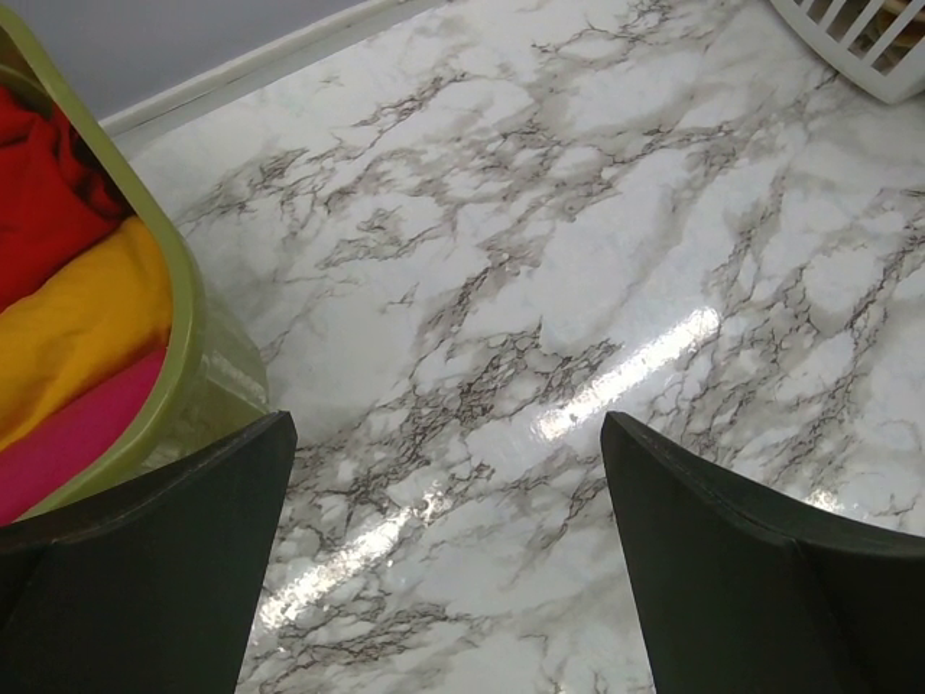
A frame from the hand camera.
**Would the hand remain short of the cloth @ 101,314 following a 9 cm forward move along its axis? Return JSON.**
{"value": true}

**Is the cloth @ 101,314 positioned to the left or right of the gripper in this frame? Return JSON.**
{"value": "left"}

